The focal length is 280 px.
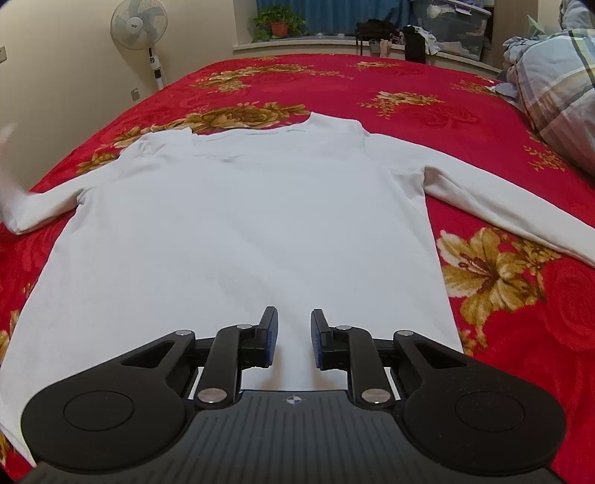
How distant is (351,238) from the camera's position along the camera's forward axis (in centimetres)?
26.1

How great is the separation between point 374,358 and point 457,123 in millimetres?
661

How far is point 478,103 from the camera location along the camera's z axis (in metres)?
0.691

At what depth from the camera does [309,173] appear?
1.100ft

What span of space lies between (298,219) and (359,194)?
0.078m

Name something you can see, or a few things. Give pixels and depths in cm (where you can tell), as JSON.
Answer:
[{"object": "plaid duvet", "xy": [558, 86]}, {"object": "red flowered bedspread", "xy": [409, 86], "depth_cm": 75.1}, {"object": "potted plant", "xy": [279, 22], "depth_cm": 166.6}, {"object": "white long-sleeved shirt", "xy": [253, 223], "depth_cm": 28.4}, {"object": "standing fan", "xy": [139, 26]}]

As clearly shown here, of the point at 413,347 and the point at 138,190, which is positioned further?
the point at 138,190

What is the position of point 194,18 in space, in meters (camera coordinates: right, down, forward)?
(-0.721, -1.657, 1.392)

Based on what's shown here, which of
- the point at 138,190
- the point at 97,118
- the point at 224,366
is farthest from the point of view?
the point at 97,118

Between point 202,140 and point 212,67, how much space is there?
104.5 cm

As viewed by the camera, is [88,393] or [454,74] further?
[454,74]

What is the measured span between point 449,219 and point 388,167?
0.106 meters

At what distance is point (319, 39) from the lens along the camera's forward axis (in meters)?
1.564

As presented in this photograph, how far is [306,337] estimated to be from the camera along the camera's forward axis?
19.7 cm

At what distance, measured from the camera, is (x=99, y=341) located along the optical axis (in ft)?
0.645

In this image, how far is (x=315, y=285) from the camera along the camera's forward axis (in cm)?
22.8

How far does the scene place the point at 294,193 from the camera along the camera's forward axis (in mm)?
311

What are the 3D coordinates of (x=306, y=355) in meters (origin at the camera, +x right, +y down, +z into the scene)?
(0.008, 0.075, 0.187)
